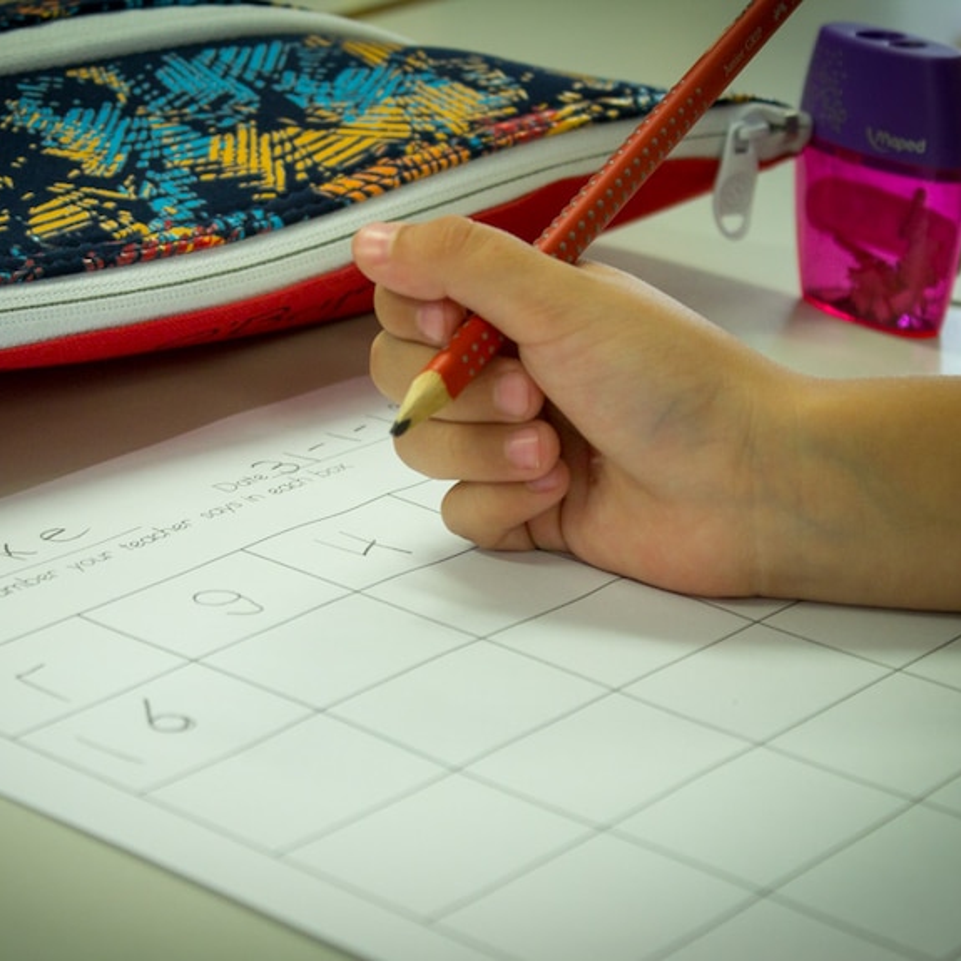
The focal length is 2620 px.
The pencil sharpener sits 48.5 cm from the camera.
As far as I can tell, the purple sharpener cap is 48.0 cm from the camera.
In camera coordinates, the point at [102, 701] has a depth of 35.3 cm.
